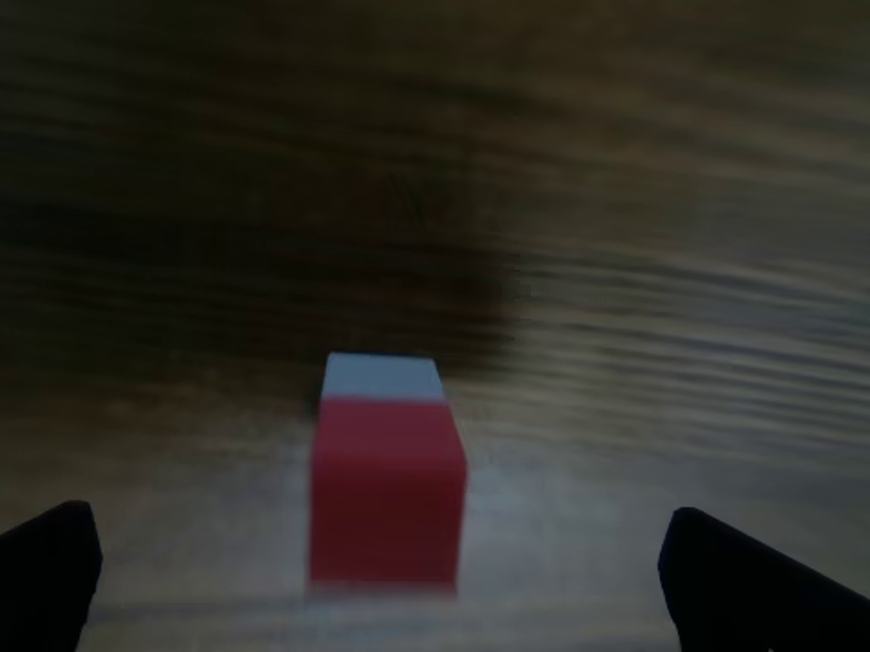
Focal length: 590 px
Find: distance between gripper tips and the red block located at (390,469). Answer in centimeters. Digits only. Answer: 1.4
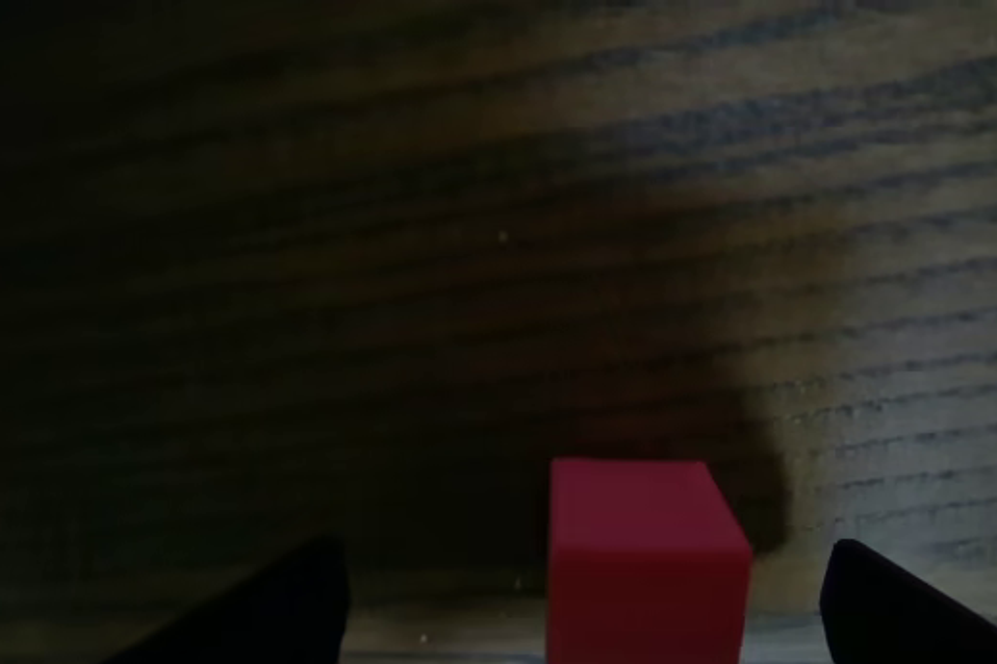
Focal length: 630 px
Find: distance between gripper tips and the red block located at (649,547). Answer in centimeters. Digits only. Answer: 2.3
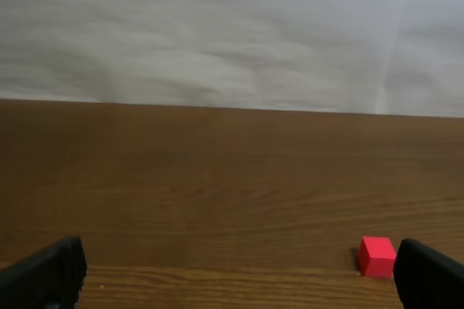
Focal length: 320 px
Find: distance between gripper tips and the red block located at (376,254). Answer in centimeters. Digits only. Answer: 25.3
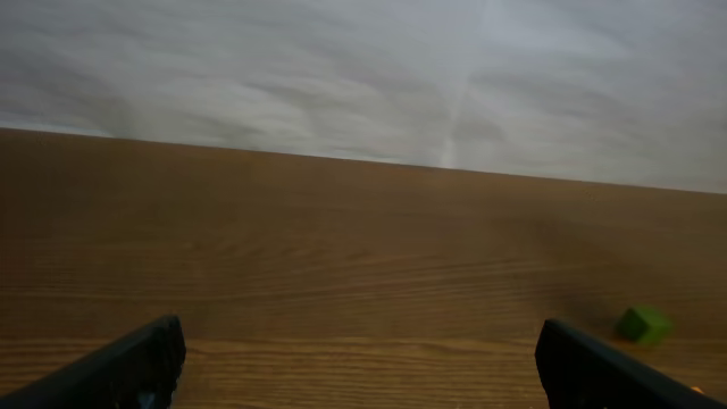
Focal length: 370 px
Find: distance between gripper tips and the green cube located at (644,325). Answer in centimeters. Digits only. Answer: 38.9
